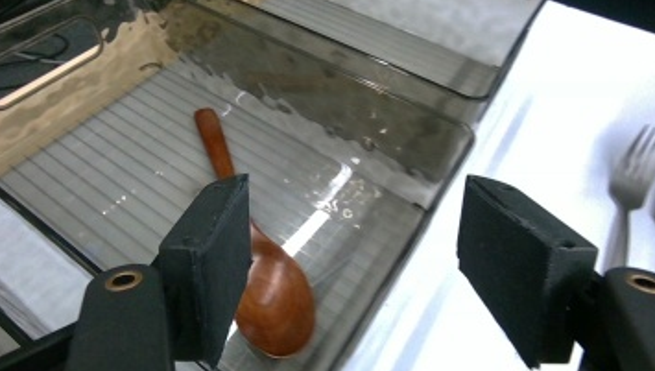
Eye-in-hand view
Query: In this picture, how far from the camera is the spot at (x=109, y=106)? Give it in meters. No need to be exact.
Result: 0.30 m
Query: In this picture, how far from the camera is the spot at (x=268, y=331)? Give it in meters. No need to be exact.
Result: 0.19 m
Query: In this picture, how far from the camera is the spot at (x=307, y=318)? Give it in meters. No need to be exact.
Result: 0.20 m
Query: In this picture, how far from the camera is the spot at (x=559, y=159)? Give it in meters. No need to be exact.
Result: 0.29 m
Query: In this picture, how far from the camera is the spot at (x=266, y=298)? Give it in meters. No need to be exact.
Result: 0.19 m
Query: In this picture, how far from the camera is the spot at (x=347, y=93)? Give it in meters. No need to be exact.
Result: 0.23 m
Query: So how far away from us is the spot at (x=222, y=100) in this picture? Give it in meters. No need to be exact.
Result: 0.31 m
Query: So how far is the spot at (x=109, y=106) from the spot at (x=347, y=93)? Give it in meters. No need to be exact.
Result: 0.19 m
